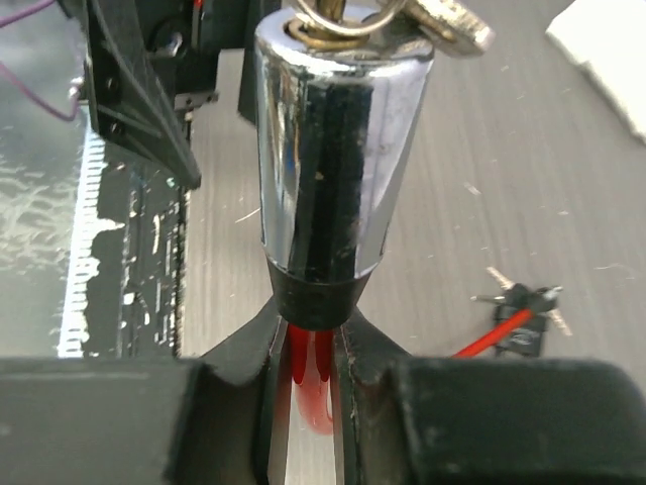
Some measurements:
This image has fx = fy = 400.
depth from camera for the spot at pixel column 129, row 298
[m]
0.466 metres.

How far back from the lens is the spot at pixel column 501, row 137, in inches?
21.8 inches.

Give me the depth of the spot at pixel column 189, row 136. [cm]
54.2 centimetres.

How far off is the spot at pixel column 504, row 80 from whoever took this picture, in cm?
58.4 centimetres.

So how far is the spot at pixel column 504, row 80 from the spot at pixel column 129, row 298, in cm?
59.9 centimetres.

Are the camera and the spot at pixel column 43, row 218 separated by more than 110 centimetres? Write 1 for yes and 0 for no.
0

